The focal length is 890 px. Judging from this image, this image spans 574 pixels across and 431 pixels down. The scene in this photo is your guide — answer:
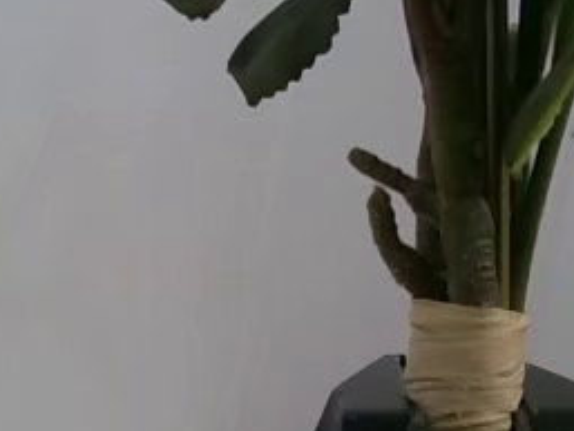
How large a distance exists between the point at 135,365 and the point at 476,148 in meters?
0.737

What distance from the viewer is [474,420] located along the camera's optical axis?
0.242ft

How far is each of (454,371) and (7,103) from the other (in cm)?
62.1

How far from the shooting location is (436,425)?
7.5 cm

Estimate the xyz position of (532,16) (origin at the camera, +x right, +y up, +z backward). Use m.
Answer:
(0.021, 0.017, -0.077)

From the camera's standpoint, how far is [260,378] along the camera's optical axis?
3.067ft

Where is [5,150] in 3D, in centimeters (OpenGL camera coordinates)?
(-19.9, 4.4, -65.3)

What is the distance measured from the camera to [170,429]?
83.1 centimetres

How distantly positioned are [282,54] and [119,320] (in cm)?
67.6

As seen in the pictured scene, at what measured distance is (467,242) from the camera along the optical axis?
0.073 meters

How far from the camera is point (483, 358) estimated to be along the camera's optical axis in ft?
0.240

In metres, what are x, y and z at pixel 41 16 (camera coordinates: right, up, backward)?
(-0.175, 0.141, -0.669)

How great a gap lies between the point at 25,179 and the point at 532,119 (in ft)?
2.072

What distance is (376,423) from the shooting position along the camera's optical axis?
0.073 meters

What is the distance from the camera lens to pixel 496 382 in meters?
0.074

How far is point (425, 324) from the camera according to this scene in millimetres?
75
